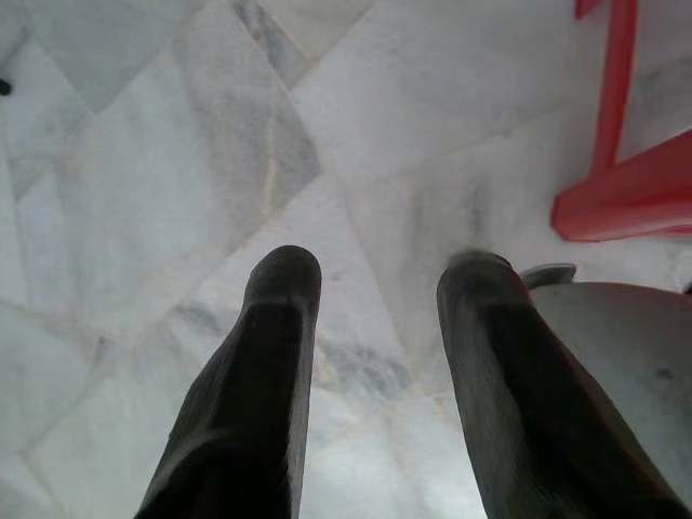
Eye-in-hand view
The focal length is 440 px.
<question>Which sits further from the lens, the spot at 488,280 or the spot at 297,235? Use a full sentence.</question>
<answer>Between the spot at 297,235 and the spot at 488,280, the one lying at greater depth is the spot at 297,235.</answer>
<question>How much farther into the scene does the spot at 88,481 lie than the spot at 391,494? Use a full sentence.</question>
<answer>Measured from the camera, the spot at 88,481 sits behind the spot at 391,494 by 14.4 centimetres.</answer>
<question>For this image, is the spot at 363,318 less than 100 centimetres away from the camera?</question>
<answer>Yep</answer>
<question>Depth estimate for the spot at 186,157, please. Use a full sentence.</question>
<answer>The camera sees the spot at 186,157 at a depth of 69.1 centimetres.</answer>
